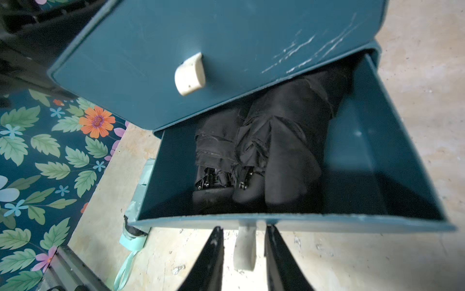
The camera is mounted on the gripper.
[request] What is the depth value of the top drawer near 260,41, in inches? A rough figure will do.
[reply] 3 in or so.
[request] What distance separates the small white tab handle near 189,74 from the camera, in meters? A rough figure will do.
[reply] I'd estimate 0.08 m.
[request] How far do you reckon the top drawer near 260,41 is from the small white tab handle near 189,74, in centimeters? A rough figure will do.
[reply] Estimated: 4 cm.
